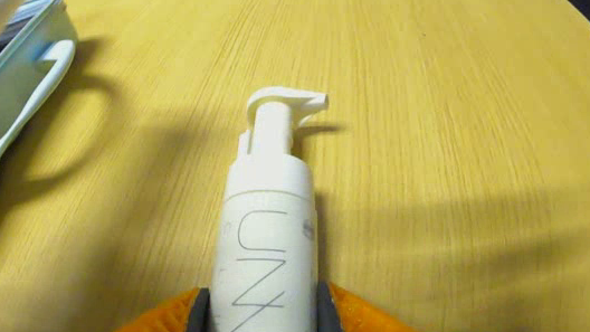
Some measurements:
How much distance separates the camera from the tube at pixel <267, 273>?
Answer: ~0.139 metres
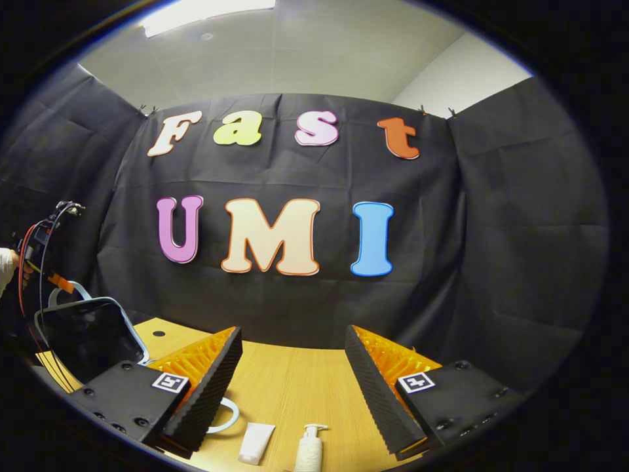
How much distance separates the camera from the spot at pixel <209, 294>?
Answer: ~0.786 metres
